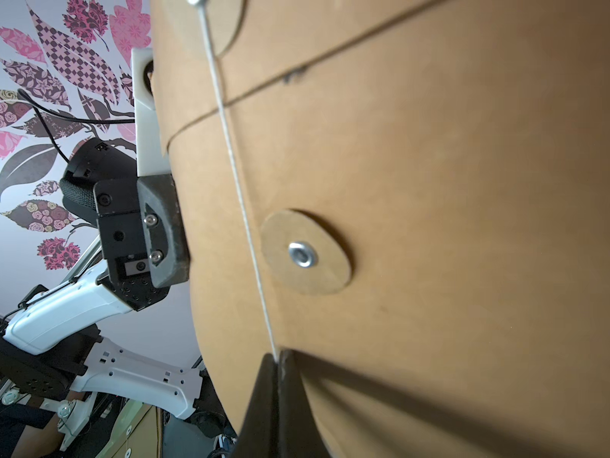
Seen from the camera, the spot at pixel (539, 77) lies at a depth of 3.8 cm.
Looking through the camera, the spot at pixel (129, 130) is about 58.5 cm away.
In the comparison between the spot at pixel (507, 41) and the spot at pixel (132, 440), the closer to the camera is the spot at pixel (507, 41).
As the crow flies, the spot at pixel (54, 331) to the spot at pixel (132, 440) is 68.1 cm.
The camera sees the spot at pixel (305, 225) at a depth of 6.4 cm.
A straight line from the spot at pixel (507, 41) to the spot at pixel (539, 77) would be 0.6 cm long.
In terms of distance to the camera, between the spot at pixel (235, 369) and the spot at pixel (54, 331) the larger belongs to the spot at pixel (54, 331).
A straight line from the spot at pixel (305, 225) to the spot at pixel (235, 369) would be 9.4 cm long.
